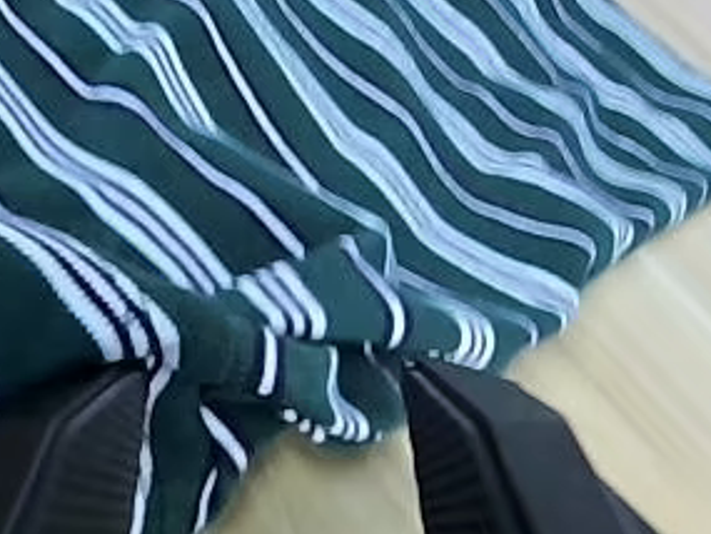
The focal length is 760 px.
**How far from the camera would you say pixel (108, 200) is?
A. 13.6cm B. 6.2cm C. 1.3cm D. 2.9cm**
A. 13.6cm

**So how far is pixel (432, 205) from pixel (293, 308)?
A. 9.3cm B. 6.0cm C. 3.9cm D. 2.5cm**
B. 6.0cm

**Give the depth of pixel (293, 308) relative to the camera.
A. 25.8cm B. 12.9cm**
B. 12.9cm

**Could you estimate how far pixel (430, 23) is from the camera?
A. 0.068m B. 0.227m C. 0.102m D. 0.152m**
B. 0.227m

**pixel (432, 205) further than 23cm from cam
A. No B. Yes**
A. No

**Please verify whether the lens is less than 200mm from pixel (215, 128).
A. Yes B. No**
A. Yes

